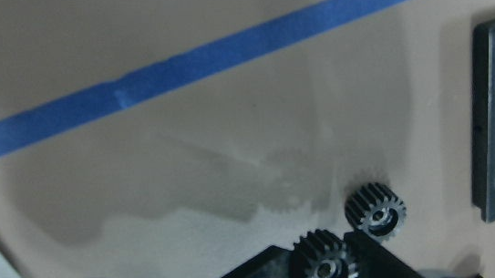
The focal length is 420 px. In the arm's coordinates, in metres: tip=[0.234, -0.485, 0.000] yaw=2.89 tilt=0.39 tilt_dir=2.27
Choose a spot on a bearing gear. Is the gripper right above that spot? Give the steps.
Bearing gear: pixel (324, 270)
Spot straight below the gripper: (308, 238)
Gap right in the image ≈ -0.007 m, ignoring height (the point only appears right of the landing spot because of the viewpoint)
Gap up in the image ≈ 0.013 m, ignoring height (the point only appears below the landing spot because of the viewpoint)
Image right, in the arm's axes = (cos(yaw), sin(yaw)) = (cos(2.89), sin(2.89)) = (-0.969, 0.249)
Image up, in the arm's axes = (-sin(yaw), cos(yaw)) = (-0.249, -0.969)
Move = gap right * image right + gap up * image up = -0.007 * (-0.969, 0.249) + 0.013 * (-0.249, -0.969) = (0.004, -0.014) m
Goal = tip + move = (0.234, -0.485) + (0.004, -0.014) = (0.238, -0.499) m
Distance to move = sqrt(0.004^2 + (-0.014)^2) = 0.015 m
Lined up (within 0.02 m)? 0.015 < 0.02, so yes
